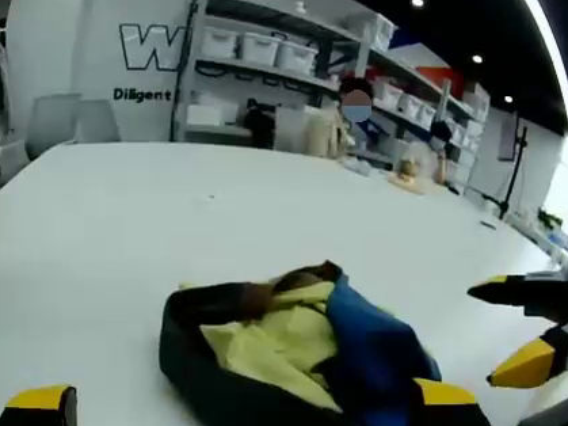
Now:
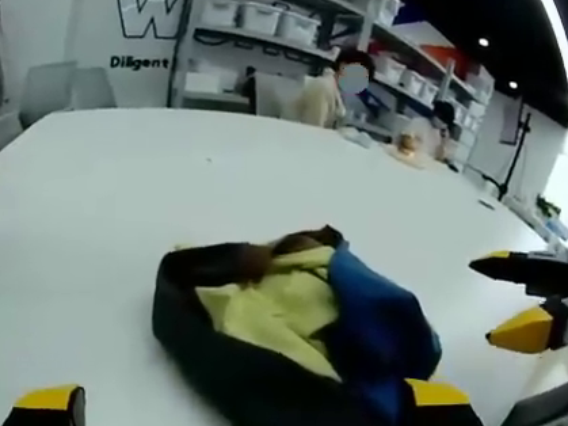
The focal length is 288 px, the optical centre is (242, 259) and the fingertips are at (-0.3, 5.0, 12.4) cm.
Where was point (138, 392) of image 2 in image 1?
[145, 424]
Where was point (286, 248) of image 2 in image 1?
[287, 285]
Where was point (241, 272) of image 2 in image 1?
[243, 310]
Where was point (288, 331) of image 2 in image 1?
[289, 366]
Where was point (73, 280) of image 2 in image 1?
[80, 315]
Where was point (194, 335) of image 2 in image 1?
[199, 372]
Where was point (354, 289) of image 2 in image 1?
[352, 323]
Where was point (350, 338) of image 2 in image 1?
[349, 370]
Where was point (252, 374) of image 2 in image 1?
[254, 408]
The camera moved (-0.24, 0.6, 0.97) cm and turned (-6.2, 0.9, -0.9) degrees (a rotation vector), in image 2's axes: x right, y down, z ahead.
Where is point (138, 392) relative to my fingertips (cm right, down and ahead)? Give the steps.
Match in image 1: (145, 424)
Lens distortion: too large to triangulate
Depth by eye ≈ 16.8 cm
Right of the camera ≈ -6.9 cm
Down from the camera ≈ 8.9 cm
Offset = (right, down, depth) − fingertips = (-6.9, 8.9, 16.8) − (-0.3, 5.0, 12.4) = (-6.6, 3.9, 4.4) cm
Would the fingertips close on that exact spot? no
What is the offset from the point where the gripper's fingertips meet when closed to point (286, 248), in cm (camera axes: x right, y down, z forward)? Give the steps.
Match in image 1: (287, 285)
Lens distortion: small
Without the rotation = (287, 285) rotated by (6.2, -0.9, 0.9) degrees = (282, 254)
Parallax in y = 254 − 248 = 6 px, too small to triangulate
Depth by eye ≈ 27.1 cm
Right of the camera = (x − centre x) × depth ÷ focal length = (286 − 242) × 27.1 ÷ 288 = 4.1 cm
Down from the camera = (y − centre y) × depth ÷ focal length = (248 − 259) × 27.1 ÷ 288 = -1.0 cm
Offset = (right, down, depth) − fingertips = (4.1, -1.0, 27.1) − (-0.3, 5.0, 12.4) = (4.4, -6.0, 14.7) cm
Would the fingertips close on that exact spot? no
